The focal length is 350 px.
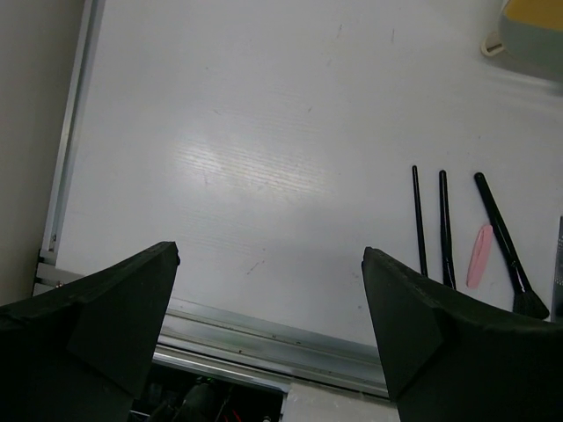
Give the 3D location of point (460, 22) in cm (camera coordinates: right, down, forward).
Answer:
(21.5, -23.1, 41.0)

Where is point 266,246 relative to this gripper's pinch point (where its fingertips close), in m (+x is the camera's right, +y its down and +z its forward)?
(-0.013, 0.024, 0.287)

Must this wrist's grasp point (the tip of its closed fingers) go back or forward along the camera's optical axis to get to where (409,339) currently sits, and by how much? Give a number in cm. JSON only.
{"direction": "back", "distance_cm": 5.5}

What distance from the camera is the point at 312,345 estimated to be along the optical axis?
44.5cm

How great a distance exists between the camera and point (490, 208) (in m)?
0.407

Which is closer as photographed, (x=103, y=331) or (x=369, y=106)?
(x=103, y=331)

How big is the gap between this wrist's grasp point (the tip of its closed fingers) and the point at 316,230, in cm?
28.6

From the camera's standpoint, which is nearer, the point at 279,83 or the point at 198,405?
the point at 198,405

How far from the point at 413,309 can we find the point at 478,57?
43.3cm

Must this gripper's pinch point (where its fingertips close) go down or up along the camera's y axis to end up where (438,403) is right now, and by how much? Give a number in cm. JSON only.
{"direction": "down", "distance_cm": 2.7}

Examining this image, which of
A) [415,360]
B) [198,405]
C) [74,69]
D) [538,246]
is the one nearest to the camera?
[415,360]

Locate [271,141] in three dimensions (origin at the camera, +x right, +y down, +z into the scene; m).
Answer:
(-0.013, -0.090, 0.432)

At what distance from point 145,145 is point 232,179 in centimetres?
12.3

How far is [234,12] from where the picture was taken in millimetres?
431

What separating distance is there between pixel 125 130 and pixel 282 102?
0.207 metres

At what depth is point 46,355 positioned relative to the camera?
0.069 metres

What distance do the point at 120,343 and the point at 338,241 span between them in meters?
0.349

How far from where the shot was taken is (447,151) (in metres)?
0.415

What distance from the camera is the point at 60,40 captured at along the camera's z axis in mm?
462

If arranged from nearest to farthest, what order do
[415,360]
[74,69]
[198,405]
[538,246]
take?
[415,360]
[198,405]
[538,246]
[74,69]

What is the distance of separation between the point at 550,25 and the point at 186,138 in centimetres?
39.2

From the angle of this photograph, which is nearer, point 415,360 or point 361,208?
point 415,360

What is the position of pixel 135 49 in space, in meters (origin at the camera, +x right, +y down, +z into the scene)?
(-0.188, -0.213, 0.442)

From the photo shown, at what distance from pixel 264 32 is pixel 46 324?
0.439 meters

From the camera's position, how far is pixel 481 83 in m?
0.410

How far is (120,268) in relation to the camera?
0.357 ft

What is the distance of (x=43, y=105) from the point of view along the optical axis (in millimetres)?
454
